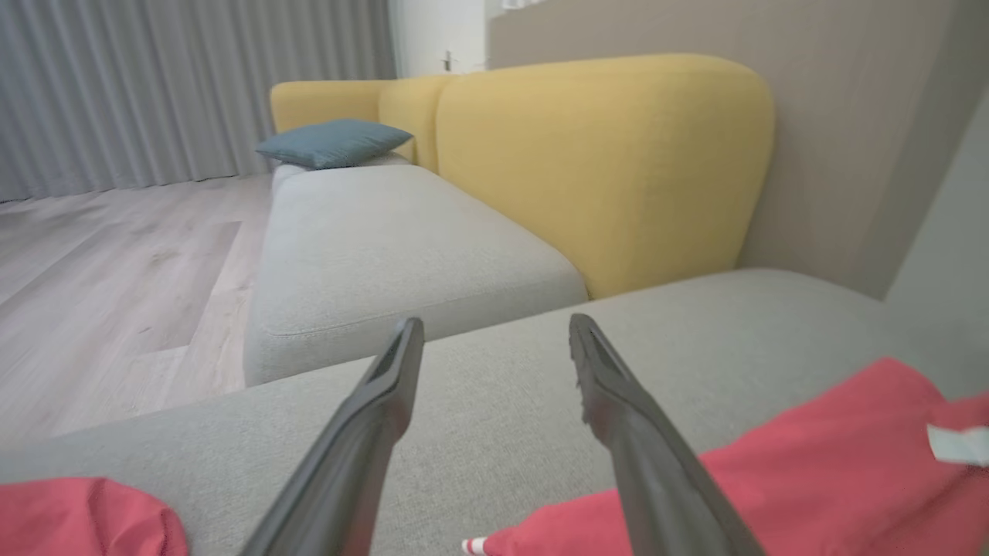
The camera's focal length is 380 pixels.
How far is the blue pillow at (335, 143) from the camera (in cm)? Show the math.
Actual size ≈ 64.7 cm
Endpoints: (256, 151), (412, 137)
Apparent size = √((412 - 256)² + (151 - 137)²) = 157 px
Depth = focal length · actual size / apparent size = 380 · 64.7 / 157 = 156.6 cm
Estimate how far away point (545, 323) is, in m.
0.462
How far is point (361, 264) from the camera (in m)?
0.626
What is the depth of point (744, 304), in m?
0.485
